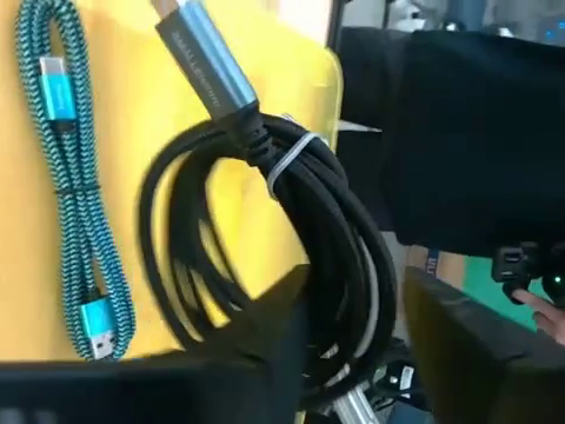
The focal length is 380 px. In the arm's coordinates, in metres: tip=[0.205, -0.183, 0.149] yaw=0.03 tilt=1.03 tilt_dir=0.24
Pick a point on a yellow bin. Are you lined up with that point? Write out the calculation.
Yellow bin: pixel (2, 282)
Going straight down, the gripper lands at: (358, 282)
Offset right in the picture ≈ -0.037 m
Offset up in the picture ≈ -0.017 m
Picture right, in the arm's axes = (cos(yaw), sin(yaw)) = (cos(0.03), sin(0.03)) = (1.000, 0.030)
Picture up, in the arm's axes = (-sin(yaw), cos(yaw)) = (-0.030, 1.000)
Move = offset right × picture right + offset up × picture up = -0.037 × (1.000, 0.030) + (-0.017) × (-0.030, 1.000) = (-0.036, -0.018) m
Target = tip + move = (0.205, -0.183) + (-0.036, -0.018) = (0.169, -0.201) m
Distance to move = √((-0.036)² + (-0.018)²) = 0.040 m
Lined up (within 0.02 m)? 0.040 ≥ 0.02, so no
